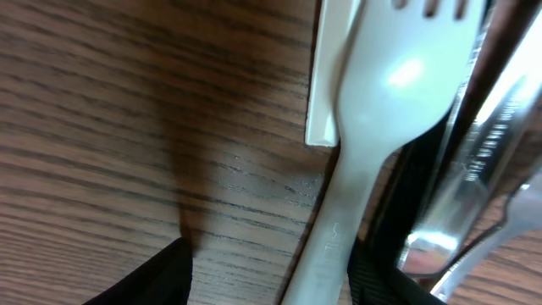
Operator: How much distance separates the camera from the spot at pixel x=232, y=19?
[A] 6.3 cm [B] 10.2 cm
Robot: A
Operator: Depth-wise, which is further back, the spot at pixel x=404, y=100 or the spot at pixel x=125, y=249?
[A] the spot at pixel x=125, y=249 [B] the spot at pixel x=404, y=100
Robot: A
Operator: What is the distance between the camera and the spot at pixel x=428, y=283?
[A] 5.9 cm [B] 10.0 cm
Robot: B
